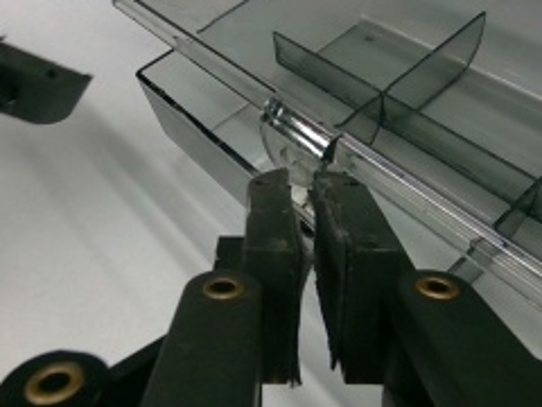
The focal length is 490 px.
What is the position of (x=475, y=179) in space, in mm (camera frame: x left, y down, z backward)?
(-68, -8, -164)

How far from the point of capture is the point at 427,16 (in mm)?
219

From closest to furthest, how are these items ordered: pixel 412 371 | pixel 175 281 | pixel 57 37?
pixel 412 371 → pixel 175 281 → pixel 57 37

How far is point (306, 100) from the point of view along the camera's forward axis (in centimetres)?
21.1

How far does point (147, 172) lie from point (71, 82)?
0.232ft

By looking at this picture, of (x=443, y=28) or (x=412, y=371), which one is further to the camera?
(x=443, y=28)

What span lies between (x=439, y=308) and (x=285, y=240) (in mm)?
25

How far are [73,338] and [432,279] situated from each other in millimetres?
136

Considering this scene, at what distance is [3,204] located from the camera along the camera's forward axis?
0.685ft

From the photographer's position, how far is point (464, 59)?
19.9 centimetres

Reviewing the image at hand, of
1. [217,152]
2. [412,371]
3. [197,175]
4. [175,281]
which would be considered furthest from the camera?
[197,175]

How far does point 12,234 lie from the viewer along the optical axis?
0.198 metres

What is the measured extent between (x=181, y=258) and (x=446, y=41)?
0.417 feet

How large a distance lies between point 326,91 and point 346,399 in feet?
0.378

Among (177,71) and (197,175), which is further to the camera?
(197,175)

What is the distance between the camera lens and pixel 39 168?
0.718 feet

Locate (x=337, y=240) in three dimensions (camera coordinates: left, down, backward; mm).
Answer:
(-10, 6, -78)

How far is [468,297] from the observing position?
0.222 ft

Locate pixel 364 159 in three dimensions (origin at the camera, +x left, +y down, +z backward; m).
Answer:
(-0.020, -0.010, -0.105)

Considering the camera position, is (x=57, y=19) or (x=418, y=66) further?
(x=57, y=19)

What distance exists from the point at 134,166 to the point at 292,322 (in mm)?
150

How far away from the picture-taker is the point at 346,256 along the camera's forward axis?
0.073 m

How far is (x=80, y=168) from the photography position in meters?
0.215
